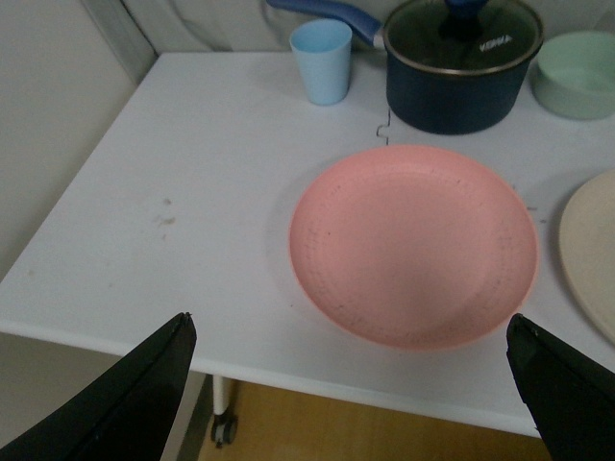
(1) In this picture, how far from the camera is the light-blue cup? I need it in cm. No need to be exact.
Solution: 46
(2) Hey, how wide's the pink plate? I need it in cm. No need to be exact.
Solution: 23
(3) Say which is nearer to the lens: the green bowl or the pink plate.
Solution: pink plate
